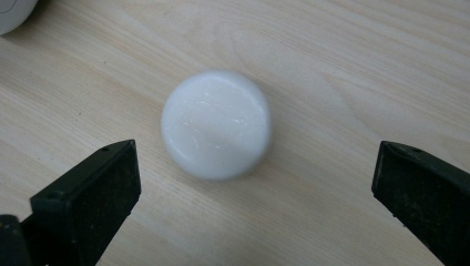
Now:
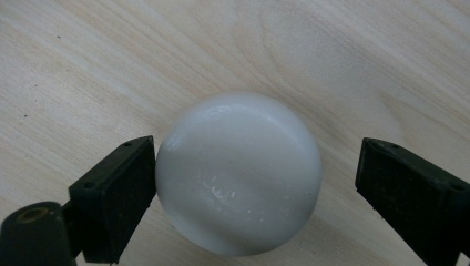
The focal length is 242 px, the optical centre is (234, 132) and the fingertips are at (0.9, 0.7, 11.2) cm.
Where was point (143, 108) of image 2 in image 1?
[156, 100]
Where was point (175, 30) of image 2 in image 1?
[176, 49]
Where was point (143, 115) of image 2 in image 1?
[156, 105]
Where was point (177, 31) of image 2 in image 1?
[178, 49]
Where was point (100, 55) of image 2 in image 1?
[129, 70]
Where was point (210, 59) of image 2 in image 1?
[200, 64]
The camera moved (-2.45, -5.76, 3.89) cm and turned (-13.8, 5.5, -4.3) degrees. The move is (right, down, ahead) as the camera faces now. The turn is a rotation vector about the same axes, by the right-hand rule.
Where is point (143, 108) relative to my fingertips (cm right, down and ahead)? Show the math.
Match in image 1: (156, 100)
Lens distortion: small
Without the rotation = (156, 100) rotated by (13.8, -5.5, 4.3) degrees = (128, 27)
Parallax in y = 27 - 108 = -81 px
Pixels from centre = 27 - 132 = -105 px
Depth = (focal length * move down - pixels from centre * move ahead) / parallax = (242 * (-5.76) - (-105) * 3.89) / (-81) = (-1393.92 - (-408.45)) / (-81) = -985.47 / (-81) = 12.2 cm
Right of the camera = (x - centre x) * depth / focal length = (143 - 234) * 12.2 / 242 = -4.6 cm
Down from the camera = (y - centre y) * depth / focal length = (108 - 132) * 12.2 / 242 = -1.2 cm
Offset = (right, down, depth) - fingertips = (-4.6, -1.2, 12.2) - (0.9, 0.7, 11.2) = (-5.5, -1.9, 1.0) cm
Is that point where the fingertips would close? no
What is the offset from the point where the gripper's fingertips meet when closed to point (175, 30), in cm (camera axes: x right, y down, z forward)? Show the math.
Match in image 1: (176, 49)
Lens distortion: small
Without the rotation = (176, 49) rotated by (13.8, -5.5, 4.3) degrees = (151, -33)
Parallax in y = -33 - 30 = -63 px
Pixels from centre = -33 - 132 = -165 px
Depth = (focal length * move down - pixels from centre * move ahead) / parallax = (242 * (-5.76) - (-165) * 3.89) / (-63) = (-1393.92 - (-641.85)) / (-63) = -752.07 / (-63) = 11.9 cm
Right of the camera = (x - centre x) * depth / focal length = (175 - 234) * 11.9 / 242 = -2.9 cm
Down from the camera = (y - centre y) * depth / focal length = (30 - 132) * 11.9 / 242 = -5.0 cm
Offset = (right, down, depth) - fingertips = (-2.9, -5.0, 11.9) - (0.9, 0.7, 11.2) = (-3.8, -5.7, 0.7) cm
Is that point where the fingertips would close? no
